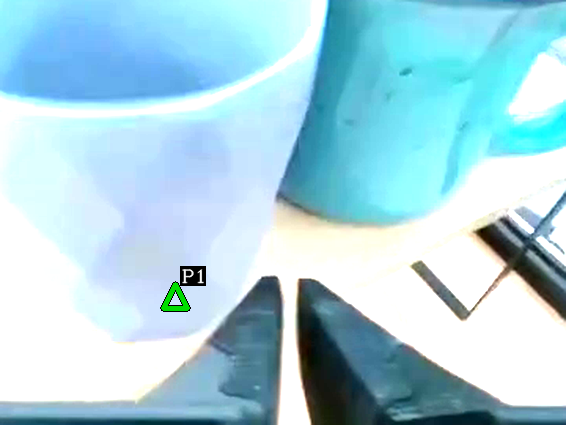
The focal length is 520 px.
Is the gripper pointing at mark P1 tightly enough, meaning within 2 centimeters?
No.

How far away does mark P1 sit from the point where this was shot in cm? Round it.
14

